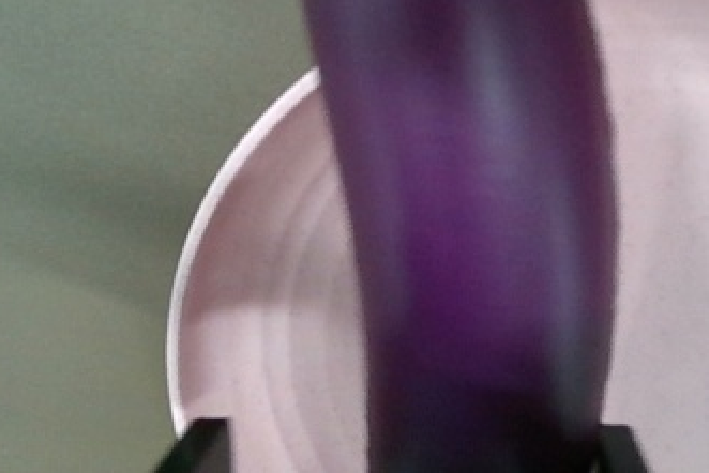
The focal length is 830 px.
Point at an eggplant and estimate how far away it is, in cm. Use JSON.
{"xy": [448, 22], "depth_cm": 10.4}
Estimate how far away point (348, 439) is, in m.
0.20
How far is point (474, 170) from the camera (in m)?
0.11
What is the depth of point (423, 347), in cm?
12.3
